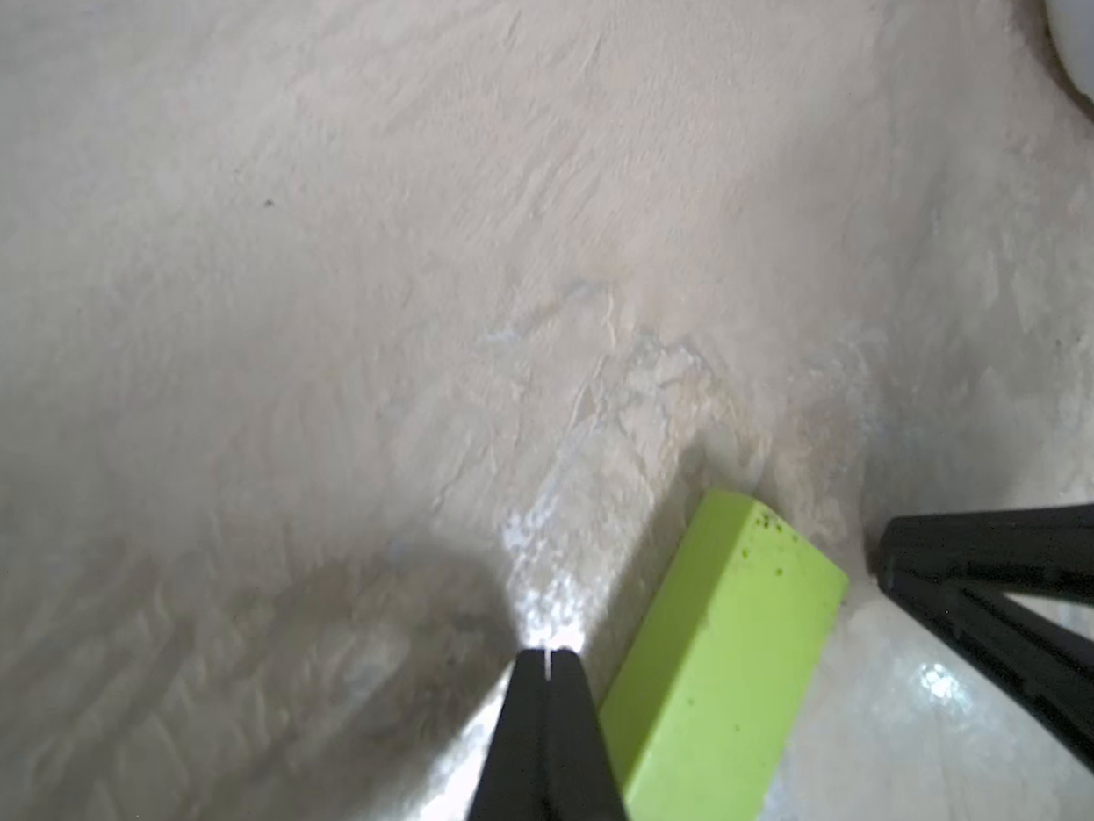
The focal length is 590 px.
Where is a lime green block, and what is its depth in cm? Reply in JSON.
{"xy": [714, 678], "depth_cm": 10.1}
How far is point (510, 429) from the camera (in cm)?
10.3
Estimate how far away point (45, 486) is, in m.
0.08
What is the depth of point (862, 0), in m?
0.15
